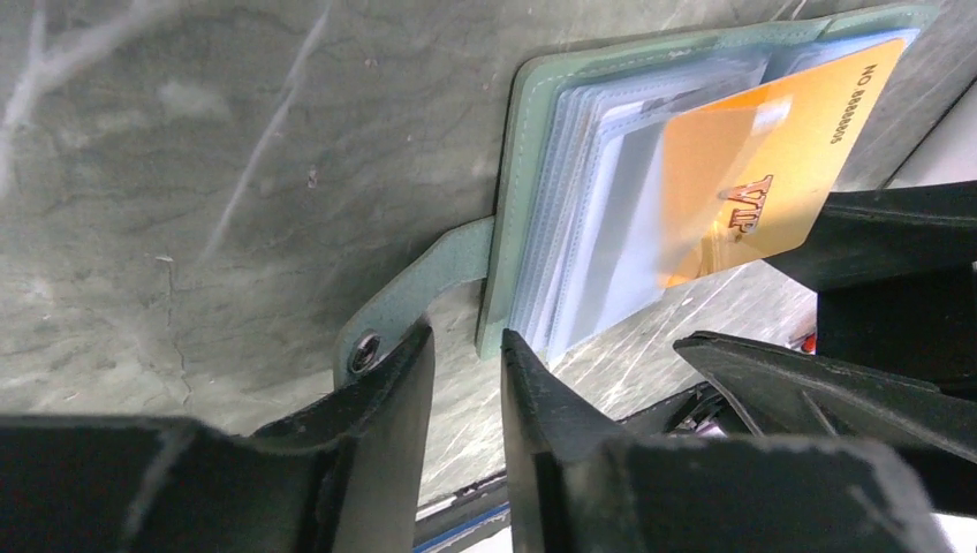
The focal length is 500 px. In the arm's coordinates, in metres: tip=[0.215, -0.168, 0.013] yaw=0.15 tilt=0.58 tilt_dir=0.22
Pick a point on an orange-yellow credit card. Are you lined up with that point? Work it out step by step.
Orange-yellow credit card: pixel (758, 149)
Where the gripper would land: (454, 321)
Gap right in the image ≈ 0.076 m
Gap up in the image ≈ 0.051 m
Image right, in the arm's axes = (cos(yaw), sin(yaw)) = (cos(0.15), sin(0.15)) = (0.989, 0.149)
Image up, in the arm's axes = (-sin(yaw), cos(yaw)) = (-0.149, 0.989)
Move = gap right × image right + gap up × image up = 0.076 × (0.989, 0.149) + 0.051 × (-0.149, 0.989) = (0.068, 0.062) m
Goal = tip + move = (0.215, -0.168) + (0.068, 0.062) = (0.283, -0.106) m
Length of the move = √(0.068² + 0.062²) = 0.092 m
Lined up (within 0.02 m)? 0.092 ≥ 0.02, so no
